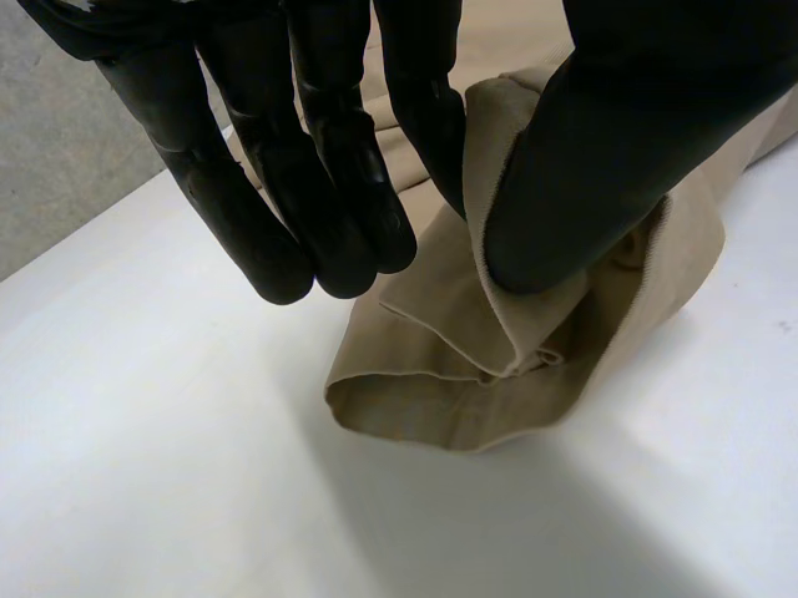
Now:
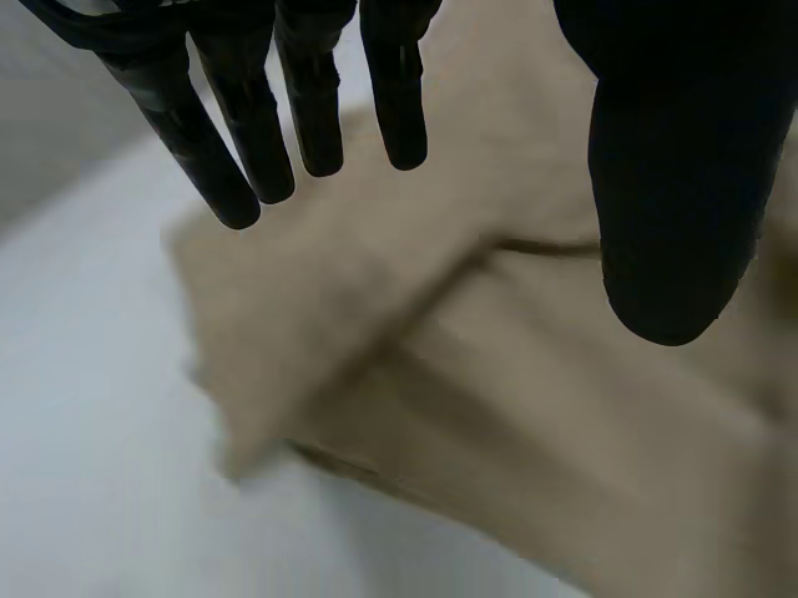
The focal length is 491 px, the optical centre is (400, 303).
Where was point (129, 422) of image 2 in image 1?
[219, 430]
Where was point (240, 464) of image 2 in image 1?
[379, 520]
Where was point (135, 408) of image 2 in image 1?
[228, 410]
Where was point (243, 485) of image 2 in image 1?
[386, 558]
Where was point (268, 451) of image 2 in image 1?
[425, 507]
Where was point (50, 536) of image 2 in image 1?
[108, 580]
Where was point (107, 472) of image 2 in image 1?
[188, 498]
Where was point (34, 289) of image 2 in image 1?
[128, 257]
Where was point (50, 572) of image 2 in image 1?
out of view
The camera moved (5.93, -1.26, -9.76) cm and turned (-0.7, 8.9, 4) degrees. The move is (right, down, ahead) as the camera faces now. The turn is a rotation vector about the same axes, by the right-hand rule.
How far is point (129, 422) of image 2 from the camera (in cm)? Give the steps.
Match in image 1: (219, 430)
Lens distortion: small
Without the rotation = (219, 430) rotated by (0.7, -8.9, -4) degrees = (137, 448)
Parallax in y = 448 - 422 = 26 px
Pixels from centre = 448 - 303 = 145 px
Depth = (focal length × move down - pixels from centre × move ahead) / parallax = (491 × (-1.26) - 145 × (-9.76)) / 26 = (-618.66 - (-1415.2)) / 26 = 796.54 / 26 = 30.6 cm
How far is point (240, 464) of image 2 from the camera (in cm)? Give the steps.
Match in image 1: (379, 520)
Lens distortion: small
Without the rotation = (379, 520) rotated by (0.7, -8.9, -4) degrees = (317, 520)
Parallax in x = 317 - 240 = 77 px
Pixels from centre = 317 - 400 = -83 px
Depth = (focal length × move right - pixels from centre × move ahead) / parallax = (491 × 5.93 - (-83) × (-9.76)) / 77 = (2911.63 - 810.08) / 77 = 2101.55 / 77 = 27.3 cm
